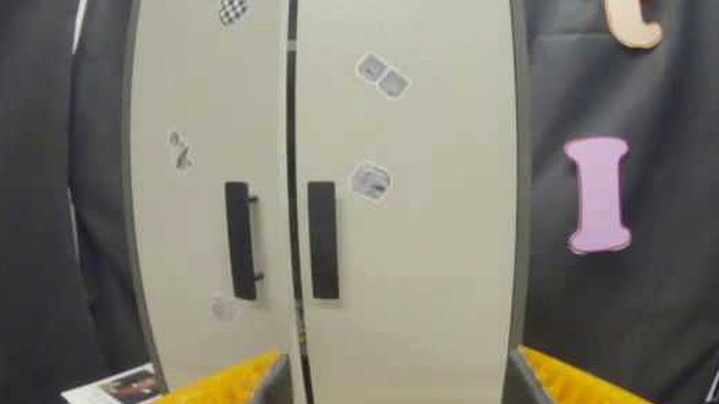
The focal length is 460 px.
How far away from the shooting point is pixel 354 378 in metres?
0.501

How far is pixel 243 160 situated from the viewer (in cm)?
46.5

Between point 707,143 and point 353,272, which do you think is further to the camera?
point 707,143

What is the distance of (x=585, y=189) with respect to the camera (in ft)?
3.113

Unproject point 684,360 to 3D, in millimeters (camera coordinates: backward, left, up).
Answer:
(-940, -918, -531)

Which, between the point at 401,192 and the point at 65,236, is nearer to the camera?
the point at 401,192

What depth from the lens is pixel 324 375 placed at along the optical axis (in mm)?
497

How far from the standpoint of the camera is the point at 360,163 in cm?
46.5

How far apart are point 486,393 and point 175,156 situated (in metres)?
0.523

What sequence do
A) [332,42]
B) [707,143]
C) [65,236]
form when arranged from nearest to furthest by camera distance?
[332,42] < [707,143] < [65,236]

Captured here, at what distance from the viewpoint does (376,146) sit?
464mm

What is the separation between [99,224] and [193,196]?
849mm

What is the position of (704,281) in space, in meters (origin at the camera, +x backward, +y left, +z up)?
(-0.910, -0.920, -0.254)

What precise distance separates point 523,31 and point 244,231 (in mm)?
413

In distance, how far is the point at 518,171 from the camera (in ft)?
1.586

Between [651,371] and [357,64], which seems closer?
[357,64]

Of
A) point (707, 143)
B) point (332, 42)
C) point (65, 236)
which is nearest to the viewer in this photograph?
point (332, 42)

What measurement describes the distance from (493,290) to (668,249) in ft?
2.488

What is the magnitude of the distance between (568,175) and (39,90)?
1427 millimetres

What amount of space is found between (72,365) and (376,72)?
1266mm

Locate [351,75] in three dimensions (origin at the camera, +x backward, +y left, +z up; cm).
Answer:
(-45.2, 0.9, 15.1)

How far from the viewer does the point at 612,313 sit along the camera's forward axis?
0.968m

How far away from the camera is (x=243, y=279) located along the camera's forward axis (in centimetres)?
47.4
